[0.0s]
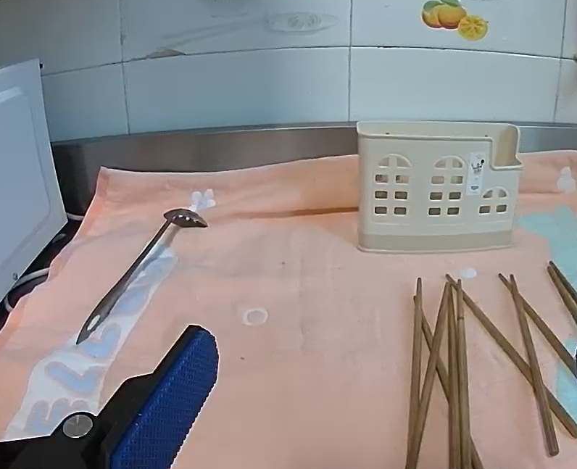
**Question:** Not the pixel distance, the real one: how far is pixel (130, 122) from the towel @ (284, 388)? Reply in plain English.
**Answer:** Pixel (130, 122) and the towel @ (284, 388) are 46.0 cm apart.

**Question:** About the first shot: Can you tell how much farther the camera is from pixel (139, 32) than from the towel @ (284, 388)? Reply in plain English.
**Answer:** Pixel (139, 32) is more remote from the camera than the towel @ (284, 388) by 22.0 cm.

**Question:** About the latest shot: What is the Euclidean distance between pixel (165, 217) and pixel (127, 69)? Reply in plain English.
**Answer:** Pixel (165, 217) and pixel (127, 69) sit about 22.5 cm from each other.

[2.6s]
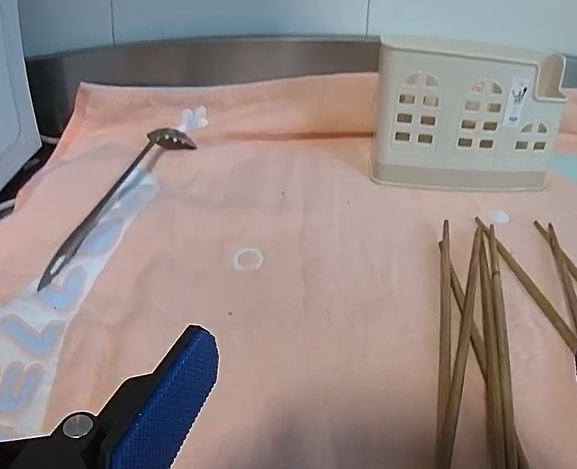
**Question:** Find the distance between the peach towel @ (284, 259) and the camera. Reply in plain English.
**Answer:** Relative to the camera, the peach towel @ (284, 259) sits at a depth of 35.1 cm.

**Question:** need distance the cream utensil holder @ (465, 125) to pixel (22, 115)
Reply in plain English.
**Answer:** The real-world distance between the cream utensil holder @ (465, 125) and pixel (22, 115) is approximately 50.6 cm.

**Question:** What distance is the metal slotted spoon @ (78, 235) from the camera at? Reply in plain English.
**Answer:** Relative to the camera, the metal slotted spoon @ (78, 235) sits at a depth of 36.7 cm.

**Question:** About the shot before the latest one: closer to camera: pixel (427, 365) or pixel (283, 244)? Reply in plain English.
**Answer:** Looking at pixel (427, 365) and pixel (283, 244), the camera sits closer to pixel (427, 365).

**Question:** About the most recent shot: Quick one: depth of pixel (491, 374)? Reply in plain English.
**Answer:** Pixel (491, 374) lies at roughly 24.7 cm from the camera.

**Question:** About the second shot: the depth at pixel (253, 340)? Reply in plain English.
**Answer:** Measured from the camera, pixel (253, 340) is 28.8 cm away.

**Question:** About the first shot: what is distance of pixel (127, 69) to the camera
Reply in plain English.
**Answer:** Pixel (127, 69) sits 58.6 cm from the camera.

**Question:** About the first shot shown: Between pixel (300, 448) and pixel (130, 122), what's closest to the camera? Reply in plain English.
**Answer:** Between pixel (300, 448) and pixel (130, 122), the one closer to the camera is pixel (300, 448).

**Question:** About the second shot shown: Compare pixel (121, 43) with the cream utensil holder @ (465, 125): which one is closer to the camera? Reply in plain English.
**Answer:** Looking at pixel (121, 43) and the cream utensil holder @ (465, 125), what sits nearer the lens is the cream utensil holder @ (465, 125).

